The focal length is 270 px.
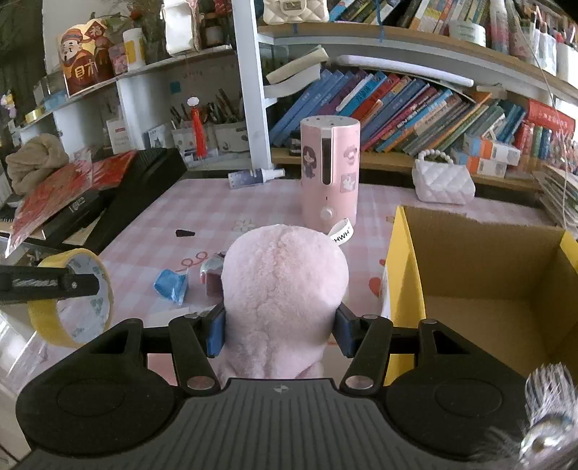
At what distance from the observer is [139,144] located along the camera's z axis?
70.8 cm

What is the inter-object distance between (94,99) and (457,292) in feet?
4.265

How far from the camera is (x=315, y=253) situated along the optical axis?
0.404ft

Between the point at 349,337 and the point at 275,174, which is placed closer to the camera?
the point at 349,337

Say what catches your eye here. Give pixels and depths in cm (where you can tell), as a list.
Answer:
- spray bottle [253,177]: 54.0 cm
- blue wrapper [172,284]: 30.7 cm
- small clear gadget [211,275]
- black keyboard case [134,195]: 49.9 cm
- tall pink cylinder appliance [331,170]: 33.4 cm
- open cardboard box [488,289]: 25.2 cm

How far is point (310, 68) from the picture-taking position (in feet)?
1.520

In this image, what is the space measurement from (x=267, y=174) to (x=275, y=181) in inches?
0.90

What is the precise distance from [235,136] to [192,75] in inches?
12.22

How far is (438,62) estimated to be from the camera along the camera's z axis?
0.459 metres

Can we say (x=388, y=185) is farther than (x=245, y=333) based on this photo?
Yes

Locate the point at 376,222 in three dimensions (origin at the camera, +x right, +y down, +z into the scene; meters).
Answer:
(0.160, -0.029, 0.418)

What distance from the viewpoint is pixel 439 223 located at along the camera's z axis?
0.226 m

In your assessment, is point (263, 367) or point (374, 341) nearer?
point (374, 341)

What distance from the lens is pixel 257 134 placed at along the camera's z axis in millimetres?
528

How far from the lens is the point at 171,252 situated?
0.396m

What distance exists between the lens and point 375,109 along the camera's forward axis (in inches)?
19.78

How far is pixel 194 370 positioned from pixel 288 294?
5.7 centimetres

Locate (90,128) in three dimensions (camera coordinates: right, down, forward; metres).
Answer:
(-0.780, -0.464, 0.849)
